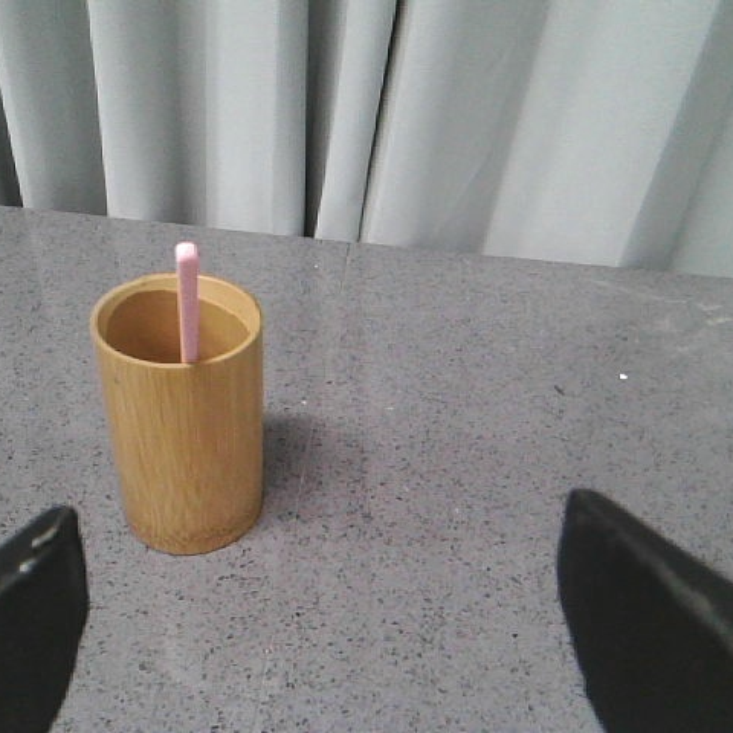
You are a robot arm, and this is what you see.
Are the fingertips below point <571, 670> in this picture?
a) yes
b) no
b
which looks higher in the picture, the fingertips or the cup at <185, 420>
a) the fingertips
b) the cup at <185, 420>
b
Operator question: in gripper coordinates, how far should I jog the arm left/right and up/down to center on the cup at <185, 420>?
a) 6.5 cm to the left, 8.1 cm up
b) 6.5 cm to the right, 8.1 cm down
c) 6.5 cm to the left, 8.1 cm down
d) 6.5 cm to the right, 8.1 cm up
c
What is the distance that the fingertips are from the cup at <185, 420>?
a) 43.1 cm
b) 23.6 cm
b
